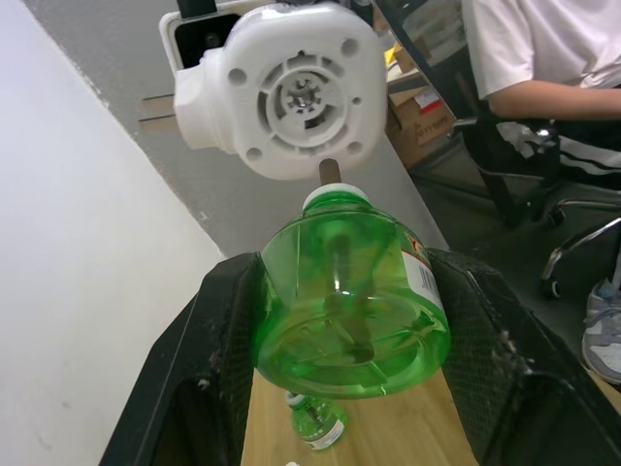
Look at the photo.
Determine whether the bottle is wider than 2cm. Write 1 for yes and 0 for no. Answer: 1
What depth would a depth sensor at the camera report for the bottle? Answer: It's roughly 7.2cm from the lens.
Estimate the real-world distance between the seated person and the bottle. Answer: Roughly 90.5cm.
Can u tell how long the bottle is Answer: That's around 5.4cm.
